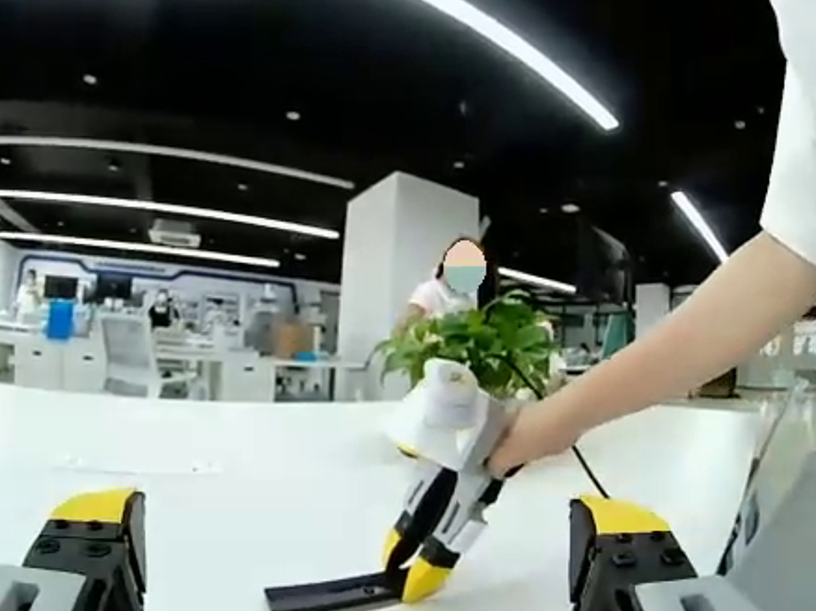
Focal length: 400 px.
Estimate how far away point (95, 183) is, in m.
3.53
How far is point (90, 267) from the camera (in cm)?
423.6
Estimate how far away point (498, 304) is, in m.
0.78
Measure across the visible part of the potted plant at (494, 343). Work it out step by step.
True size ≈ 35.5 cm
Edge pixels: (382, 343), (556, 343)
Size in the image = 556 - 382 = 174 px
